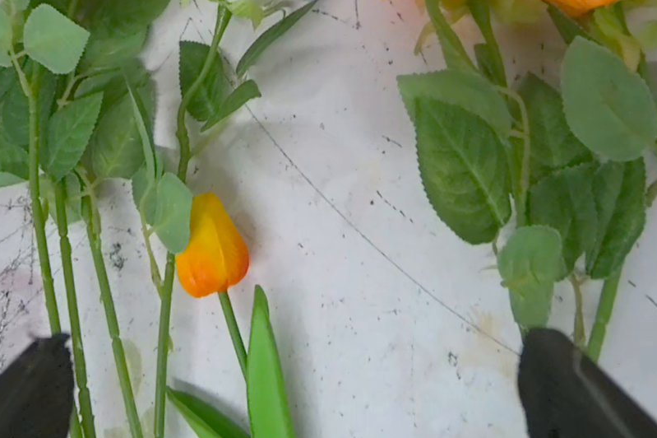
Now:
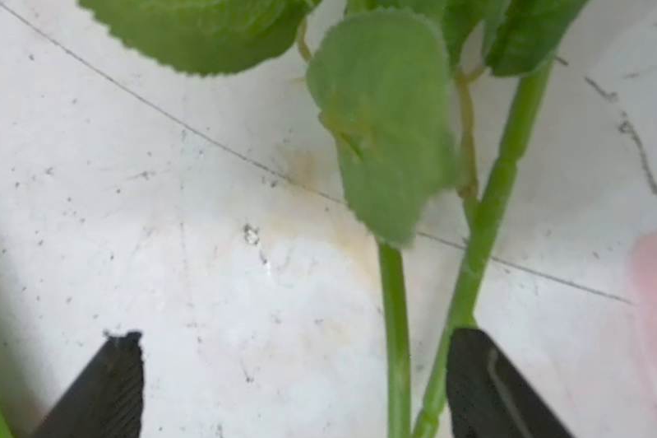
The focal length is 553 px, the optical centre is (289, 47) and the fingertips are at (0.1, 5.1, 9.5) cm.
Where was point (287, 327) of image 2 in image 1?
[470, 425]
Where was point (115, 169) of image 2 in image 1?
[378, 305]
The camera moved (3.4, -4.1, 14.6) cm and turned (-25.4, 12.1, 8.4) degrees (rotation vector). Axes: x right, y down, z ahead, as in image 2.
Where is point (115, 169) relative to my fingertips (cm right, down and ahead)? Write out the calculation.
Same point in image 1: (378, 305)
Lens distortion: small
Without the rotation = (378, 305) rotated by (25.4, -12.1, -8.4) degrees = (272, 36)
Disparity in x = 272 − 115 = 157 px
Pixels from centre = 272 − 289 = -17 px
Depth = (focal length × move right − pixels from centre × move ahead) ÷ disparity = (553 × 3.4 − (-17) × 14.6) ÷ 157 = (1880.2 − (-248.2)) ÷ 157 = 2128.4 ÷ 157 = 13.6 cm
Right of the camera ≈ -4.3 cm
Down from the camera ≈ 2.8 cm
From the fingertips = (right, down, depth) − fingertips = (-4.3, 2.8, 13.6) − (0.1, 5.1, 9.5) = (-4.4, -2.3, 4.1) cm
Between the fingers? no
